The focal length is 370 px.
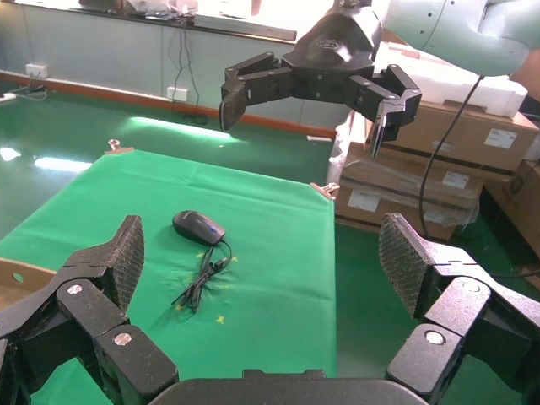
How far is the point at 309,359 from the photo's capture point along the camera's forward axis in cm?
52.0

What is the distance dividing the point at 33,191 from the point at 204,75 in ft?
5.36

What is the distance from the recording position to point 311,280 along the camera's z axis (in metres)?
0.65

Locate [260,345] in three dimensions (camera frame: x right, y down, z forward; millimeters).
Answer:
(-15, 206, 526)

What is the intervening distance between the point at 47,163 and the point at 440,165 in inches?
90.06

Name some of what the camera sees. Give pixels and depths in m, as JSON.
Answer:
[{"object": "mouse", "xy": [198, 226], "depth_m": 0.690}]

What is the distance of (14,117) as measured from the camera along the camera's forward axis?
2726 mm

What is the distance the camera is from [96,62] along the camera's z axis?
305.4 cm

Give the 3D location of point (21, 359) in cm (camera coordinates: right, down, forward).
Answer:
(-6.4, 4.0, 8.8)

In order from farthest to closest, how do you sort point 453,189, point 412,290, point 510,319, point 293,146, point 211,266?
point 293,146
point 453,189
point 211,266
point 412,290
point 510,319

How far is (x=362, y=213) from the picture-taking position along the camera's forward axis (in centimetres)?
205.6

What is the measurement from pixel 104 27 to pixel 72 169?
138.5 centimetres

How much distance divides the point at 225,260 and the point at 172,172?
0.34 m

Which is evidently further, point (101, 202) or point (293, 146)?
point (293, 146)

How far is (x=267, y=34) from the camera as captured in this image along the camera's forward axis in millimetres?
2783

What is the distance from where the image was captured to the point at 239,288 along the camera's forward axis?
24.17 inches

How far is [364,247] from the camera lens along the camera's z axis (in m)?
2.00

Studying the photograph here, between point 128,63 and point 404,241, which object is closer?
point 404,241
